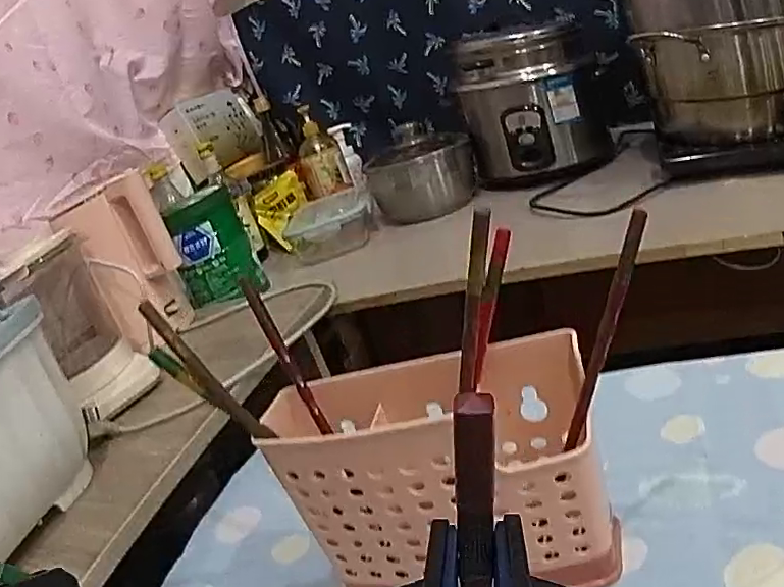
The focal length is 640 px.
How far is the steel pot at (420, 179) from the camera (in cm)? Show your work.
Physical size ≈ 17.9 cm
Edge pixels: (366, 181), (473, 163)
Size in the image = √((473 − 366)² + (181 − 163)²) = 109 px
Distance from the camera = focal length × physical size ÷ size in the image = 640 × 17.9 ÷ 109 = 105.1 cm
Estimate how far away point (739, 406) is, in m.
0.463
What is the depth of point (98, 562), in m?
0.430
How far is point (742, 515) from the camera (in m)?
0.374
